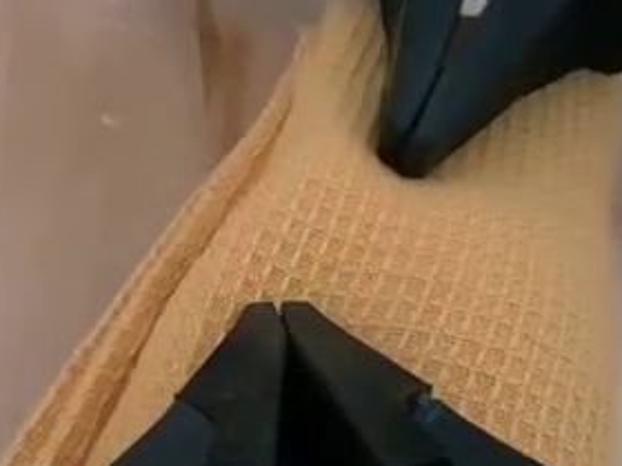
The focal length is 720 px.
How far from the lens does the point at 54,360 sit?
12.2cm

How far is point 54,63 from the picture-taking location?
0.165m

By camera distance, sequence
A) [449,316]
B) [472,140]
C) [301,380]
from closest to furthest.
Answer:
1. [301,380]
2. [449,316]
3. [472,140]

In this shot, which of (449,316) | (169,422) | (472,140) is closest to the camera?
(169,422)

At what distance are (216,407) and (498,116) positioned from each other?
0.291 ft

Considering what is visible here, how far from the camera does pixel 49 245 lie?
0.136 m

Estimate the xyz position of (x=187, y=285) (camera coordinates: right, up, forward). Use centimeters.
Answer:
(-1.9, -0.8, 11.1)

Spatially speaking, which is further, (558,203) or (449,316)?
(558,203)

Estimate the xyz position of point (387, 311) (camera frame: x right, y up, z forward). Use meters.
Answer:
(0.011, -0.012, 0.115)

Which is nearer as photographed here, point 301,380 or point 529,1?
point 301,380

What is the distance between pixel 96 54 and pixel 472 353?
0.115m

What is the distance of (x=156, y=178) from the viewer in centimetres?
15.7

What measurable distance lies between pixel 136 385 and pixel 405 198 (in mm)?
57

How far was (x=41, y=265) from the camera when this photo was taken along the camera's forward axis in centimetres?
13.2

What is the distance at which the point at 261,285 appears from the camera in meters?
0.110

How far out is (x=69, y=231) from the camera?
0.140 m

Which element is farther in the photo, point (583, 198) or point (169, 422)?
point (583, 198)

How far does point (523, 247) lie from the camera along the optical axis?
0.439 ft

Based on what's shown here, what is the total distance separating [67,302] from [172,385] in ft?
0.135

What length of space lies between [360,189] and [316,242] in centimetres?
1.5

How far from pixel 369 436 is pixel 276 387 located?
1.4 cm

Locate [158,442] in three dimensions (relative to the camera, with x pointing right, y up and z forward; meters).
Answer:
(-0.014, -0.019, 0.064)

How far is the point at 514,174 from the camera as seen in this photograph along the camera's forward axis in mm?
145
